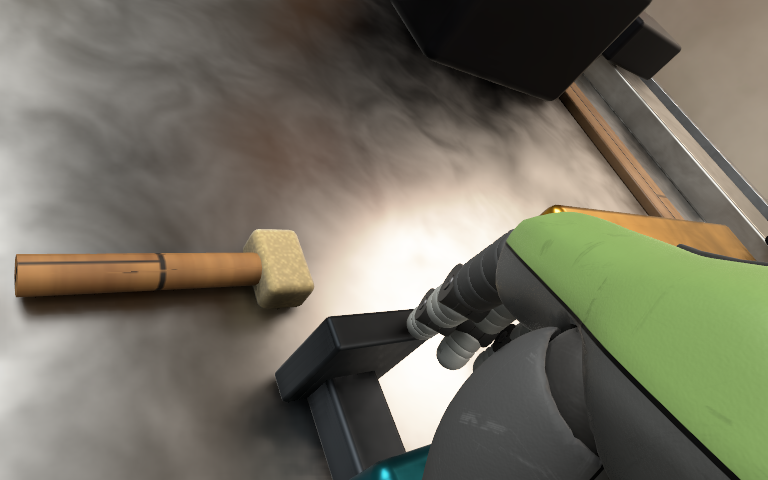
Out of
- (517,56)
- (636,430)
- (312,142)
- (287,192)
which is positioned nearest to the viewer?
(636,430)

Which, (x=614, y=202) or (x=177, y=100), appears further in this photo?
(x=614, y=202)

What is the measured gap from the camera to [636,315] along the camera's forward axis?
73mm

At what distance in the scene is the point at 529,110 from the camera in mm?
659

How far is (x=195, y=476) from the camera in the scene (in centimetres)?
19.0

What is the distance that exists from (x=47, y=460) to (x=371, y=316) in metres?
0.122

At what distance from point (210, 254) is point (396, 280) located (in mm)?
123

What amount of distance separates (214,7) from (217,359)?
29.3 centimetres

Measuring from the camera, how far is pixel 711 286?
2.66 inches

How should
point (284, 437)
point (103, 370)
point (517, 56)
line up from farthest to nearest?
1. point (517, 56)
2. point (284, 437)
3. point (103, 370)

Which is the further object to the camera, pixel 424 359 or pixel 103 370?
pixel 424 359

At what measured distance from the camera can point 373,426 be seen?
0.219m

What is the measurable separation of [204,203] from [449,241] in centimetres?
17.9

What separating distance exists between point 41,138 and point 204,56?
138 millimetres

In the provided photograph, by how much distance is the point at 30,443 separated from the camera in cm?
16.9

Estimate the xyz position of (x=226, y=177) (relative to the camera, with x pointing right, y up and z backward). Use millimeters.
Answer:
(-90, 36, -291)

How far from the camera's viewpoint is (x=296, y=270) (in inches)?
9.86

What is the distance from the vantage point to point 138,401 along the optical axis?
195 mm

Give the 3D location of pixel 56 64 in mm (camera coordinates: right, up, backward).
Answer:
(-175, 94, -273)

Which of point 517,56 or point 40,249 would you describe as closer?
point 40,249

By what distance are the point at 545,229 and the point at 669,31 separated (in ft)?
7.386

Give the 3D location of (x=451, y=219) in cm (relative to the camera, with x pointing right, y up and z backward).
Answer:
(5.2, 1.6, -39.6)

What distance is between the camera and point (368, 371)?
0.235 metres
